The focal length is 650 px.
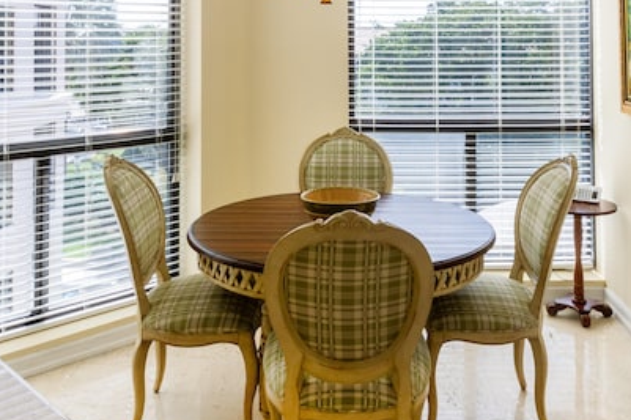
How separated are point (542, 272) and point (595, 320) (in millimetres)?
1563

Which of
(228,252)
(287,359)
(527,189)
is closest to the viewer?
(287,359)

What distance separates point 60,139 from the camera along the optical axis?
10.4ft

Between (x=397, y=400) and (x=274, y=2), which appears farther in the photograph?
(x=274, y=2)

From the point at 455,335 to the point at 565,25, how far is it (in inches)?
95.9

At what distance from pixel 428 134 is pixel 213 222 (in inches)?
73.1

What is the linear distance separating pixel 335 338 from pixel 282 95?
90.7 inches

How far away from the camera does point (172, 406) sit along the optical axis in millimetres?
2762

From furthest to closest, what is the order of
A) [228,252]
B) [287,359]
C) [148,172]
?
1. [148,172]
2. [228,252]
3. [287,359]

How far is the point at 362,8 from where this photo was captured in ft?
12.7

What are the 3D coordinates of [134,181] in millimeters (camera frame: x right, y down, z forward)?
(-709, -111, 2517)

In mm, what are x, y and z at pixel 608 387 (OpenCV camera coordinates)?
(1285, 778, 2972)

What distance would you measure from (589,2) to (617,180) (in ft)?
3.60

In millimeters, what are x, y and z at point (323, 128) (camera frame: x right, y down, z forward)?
(45, -491, 3878)

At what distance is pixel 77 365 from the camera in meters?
3.18

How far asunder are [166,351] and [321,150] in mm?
1250

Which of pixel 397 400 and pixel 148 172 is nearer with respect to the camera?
pixel 397 400

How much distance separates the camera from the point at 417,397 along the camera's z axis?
1964 millimetres

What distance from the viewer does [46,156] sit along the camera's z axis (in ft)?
10.2

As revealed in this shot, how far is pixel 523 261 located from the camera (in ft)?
8.95

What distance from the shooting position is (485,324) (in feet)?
7.84

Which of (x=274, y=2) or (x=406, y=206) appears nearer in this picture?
(x=406, y=206)

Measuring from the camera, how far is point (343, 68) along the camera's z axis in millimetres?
3843
